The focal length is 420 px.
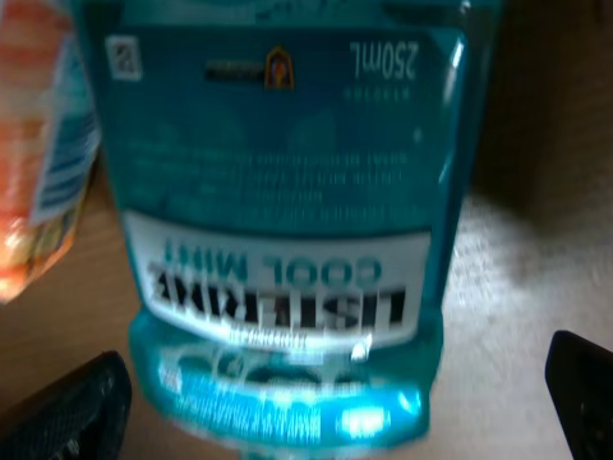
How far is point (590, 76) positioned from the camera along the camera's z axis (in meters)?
0.082

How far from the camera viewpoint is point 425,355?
8.6 cm

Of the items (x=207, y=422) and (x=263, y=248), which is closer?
(x=263, y=248)

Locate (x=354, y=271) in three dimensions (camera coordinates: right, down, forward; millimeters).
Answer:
(9, 7, 74)

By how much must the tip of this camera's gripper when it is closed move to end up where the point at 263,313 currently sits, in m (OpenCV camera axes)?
(-0.012, -0.018, -0.015)

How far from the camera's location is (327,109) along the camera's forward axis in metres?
0.061

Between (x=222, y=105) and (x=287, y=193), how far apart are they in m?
0.017

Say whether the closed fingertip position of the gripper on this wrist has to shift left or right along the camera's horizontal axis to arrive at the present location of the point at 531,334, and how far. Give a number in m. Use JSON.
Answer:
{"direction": "right", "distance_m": 0.060}

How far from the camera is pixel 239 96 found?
0.062 meters

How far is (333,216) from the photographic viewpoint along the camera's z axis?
69mm

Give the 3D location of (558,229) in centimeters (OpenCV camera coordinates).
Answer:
(6.2, 0.0, 9.8)

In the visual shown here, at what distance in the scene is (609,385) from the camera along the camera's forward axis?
0.235 ft

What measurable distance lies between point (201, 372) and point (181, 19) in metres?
0.068

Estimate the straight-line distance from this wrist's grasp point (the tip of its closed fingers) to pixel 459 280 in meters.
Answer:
0.045

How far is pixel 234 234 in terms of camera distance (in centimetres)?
7.4

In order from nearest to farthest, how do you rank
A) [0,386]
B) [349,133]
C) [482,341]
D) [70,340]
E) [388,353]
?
[349,133] < [388,353] < [482,341] < [70,340] < [0,386]

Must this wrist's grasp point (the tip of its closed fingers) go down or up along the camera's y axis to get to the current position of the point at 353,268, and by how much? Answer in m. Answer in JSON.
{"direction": "up", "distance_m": 0.028}

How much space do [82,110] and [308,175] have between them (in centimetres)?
5.4

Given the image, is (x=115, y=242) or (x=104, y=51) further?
(x=115, y=242)

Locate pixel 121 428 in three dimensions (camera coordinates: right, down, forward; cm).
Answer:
(-4.2, 4.5, 9.6)

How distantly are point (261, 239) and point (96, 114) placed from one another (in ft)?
0.125

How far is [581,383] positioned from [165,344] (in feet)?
0.286

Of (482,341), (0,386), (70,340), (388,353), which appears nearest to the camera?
(388,353)

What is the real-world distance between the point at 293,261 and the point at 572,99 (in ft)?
0.225

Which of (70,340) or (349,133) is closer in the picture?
(349,133)

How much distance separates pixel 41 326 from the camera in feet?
0.492

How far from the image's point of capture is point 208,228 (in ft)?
0.245
